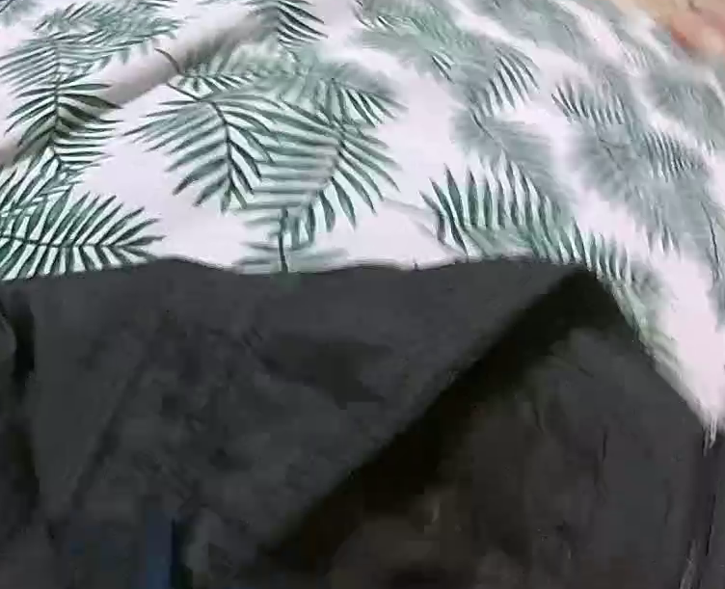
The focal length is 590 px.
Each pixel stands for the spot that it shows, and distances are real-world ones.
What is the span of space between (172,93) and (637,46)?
54.9 centimetres

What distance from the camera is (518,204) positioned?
346mm

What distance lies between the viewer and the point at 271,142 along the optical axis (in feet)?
1.071

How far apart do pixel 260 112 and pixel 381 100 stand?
8.6cm

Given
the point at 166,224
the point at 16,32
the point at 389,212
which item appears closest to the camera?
the point at 166,224

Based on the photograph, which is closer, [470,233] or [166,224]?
[166,224]

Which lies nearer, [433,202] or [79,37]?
[433,202]

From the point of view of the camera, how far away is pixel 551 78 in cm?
46.8

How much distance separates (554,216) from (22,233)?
29.7 cm

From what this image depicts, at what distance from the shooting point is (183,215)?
0.911 ft

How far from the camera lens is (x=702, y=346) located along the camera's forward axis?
30.7cm

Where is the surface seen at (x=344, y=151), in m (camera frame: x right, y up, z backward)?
(-0.008, 0.082, -0.339)

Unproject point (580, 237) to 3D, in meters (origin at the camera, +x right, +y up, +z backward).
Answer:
(0.133, 0.036, -0.340)

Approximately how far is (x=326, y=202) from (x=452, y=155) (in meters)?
0.101

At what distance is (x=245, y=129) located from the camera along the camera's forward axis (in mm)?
327

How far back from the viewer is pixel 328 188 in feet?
1.036

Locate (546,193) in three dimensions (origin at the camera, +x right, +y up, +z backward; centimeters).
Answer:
(11.8, 6.4, -36.0)

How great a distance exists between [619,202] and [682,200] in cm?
7.5

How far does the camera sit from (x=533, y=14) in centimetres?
58.0

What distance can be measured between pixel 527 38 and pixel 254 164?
35.6 cm

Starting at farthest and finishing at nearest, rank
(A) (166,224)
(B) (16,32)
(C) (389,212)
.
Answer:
(B) (16,32) > (C) (389,212) > (A) (166,224)

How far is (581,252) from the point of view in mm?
331

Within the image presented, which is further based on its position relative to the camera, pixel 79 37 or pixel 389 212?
pixel 79 37
